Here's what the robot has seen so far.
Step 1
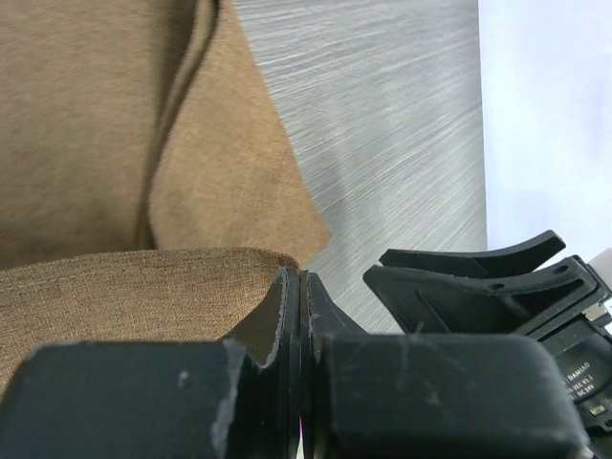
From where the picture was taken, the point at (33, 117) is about 0.163 meters away.
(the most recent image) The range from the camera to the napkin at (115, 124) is 0.187 meters.
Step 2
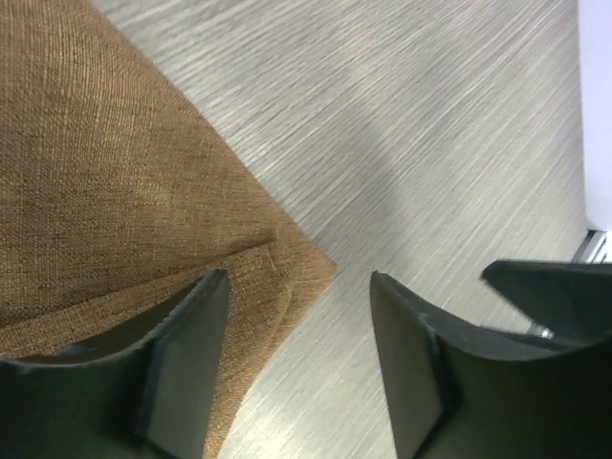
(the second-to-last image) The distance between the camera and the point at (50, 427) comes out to 0.029 meters.
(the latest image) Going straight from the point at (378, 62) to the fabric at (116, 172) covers 0.147 meters.
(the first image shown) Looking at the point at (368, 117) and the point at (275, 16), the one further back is the point at (368, 117).
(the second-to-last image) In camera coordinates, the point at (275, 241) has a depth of 0.255 meters.
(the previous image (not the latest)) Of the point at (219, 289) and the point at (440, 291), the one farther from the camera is the point at (440, 291).
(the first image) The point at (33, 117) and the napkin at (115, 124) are 0.034 meters apart.
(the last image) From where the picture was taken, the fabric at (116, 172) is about 0.122 meters away.
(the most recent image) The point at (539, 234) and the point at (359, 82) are 0.293 meters apart.
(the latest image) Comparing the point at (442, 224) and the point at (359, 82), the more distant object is the point at (442, 224).
